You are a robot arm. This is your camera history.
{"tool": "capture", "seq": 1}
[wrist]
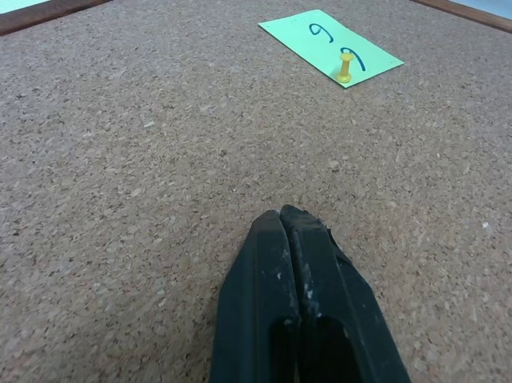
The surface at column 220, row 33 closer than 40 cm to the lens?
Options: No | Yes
Yes
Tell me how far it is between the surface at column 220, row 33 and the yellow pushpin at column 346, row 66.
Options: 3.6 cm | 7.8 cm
7.8 cm
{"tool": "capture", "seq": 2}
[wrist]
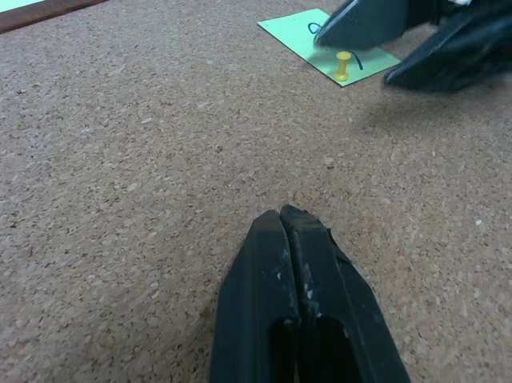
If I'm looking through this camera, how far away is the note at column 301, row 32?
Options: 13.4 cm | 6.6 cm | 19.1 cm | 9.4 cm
19.1 cm
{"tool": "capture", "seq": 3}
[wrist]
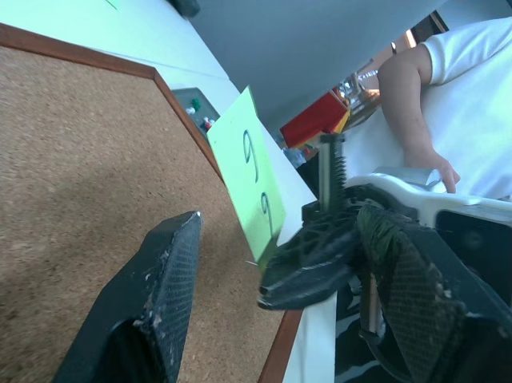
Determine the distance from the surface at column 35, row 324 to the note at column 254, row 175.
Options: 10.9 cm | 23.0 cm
10.9 cm
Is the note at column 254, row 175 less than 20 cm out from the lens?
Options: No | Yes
Yes
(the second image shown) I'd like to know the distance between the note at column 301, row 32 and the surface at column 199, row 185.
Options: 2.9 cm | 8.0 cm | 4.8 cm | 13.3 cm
13.3 cm
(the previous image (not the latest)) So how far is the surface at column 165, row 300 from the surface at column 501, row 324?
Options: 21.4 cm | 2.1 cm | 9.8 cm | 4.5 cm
9.8 cm
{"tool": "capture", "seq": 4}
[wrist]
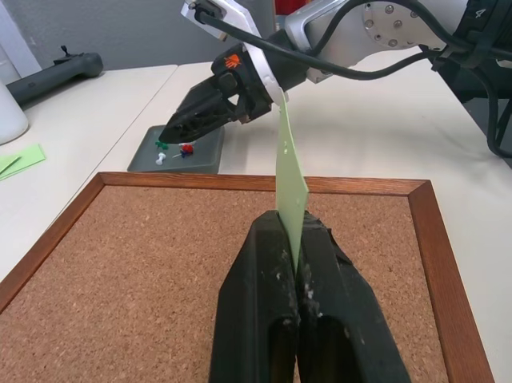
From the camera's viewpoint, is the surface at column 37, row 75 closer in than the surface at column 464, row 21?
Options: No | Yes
No
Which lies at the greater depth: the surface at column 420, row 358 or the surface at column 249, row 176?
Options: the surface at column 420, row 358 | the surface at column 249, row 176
the surface at column 249, row 176
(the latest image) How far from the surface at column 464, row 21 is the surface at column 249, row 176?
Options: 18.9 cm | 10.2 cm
18.9 cm
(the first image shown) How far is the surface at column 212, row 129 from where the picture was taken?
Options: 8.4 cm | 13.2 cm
13.2 cm
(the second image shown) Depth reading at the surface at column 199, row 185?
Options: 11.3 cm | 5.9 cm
11.3 cm
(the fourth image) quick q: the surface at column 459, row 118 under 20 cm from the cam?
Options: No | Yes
No
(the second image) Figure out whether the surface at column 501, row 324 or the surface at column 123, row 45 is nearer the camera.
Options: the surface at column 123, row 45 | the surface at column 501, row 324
the surface at column 501, row 324
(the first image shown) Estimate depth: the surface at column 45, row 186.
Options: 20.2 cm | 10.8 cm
10.8 cm
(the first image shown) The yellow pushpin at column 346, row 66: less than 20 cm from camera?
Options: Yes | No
Yes
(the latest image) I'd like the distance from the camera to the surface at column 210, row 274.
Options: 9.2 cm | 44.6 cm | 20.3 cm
20.3 cm
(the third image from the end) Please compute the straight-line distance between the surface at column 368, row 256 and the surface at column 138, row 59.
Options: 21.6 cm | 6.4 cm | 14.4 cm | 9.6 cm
14.4 cm
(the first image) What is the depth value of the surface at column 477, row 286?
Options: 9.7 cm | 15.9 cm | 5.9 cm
9.7 cm
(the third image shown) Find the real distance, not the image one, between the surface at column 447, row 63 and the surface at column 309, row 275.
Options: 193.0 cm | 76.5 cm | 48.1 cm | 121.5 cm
76.5 cm
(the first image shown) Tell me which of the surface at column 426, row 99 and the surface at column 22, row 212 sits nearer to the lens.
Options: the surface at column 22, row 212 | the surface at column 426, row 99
the surface at column 22, row 212
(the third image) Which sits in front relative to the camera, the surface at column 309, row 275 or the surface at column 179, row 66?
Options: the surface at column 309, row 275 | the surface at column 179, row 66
the surface at column 309, row 275
